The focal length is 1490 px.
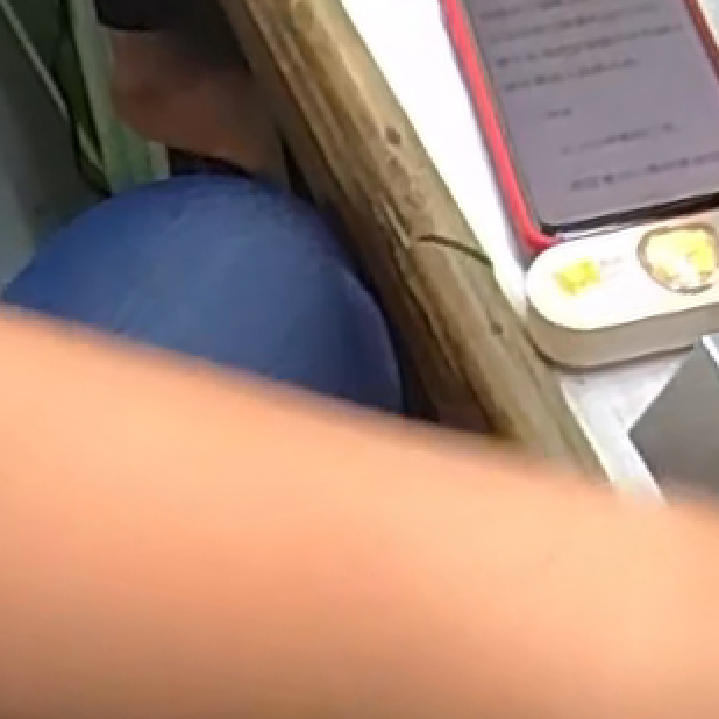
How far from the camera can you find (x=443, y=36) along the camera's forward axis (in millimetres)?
484

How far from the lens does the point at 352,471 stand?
0.899 feet

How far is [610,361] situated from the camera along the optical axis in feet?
1.350

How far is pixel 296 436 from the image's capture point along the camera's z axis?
11.19 inches

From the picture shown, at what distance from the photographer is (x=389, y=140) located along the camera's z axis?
1.501 feet

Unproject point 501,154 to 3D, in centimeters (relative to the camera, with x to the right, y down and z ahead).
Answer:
(4.4, -6.3, 45.5)

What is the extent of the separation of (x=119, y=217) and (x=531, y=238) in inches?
5.47

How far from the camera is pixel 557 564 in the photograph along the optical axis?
0.807 feet

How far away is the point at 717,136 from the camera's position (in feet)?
1.437

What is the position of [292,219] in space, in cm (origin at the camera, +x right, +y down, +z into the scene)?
(-2.2, -4.6, 48.9)

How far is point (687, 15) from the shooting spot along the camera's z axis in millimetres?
463

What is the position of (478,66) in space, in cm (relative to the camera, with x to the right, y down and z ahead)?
(3.8, -9.3, 47.1)

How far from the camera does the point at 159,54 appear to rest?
1042mm
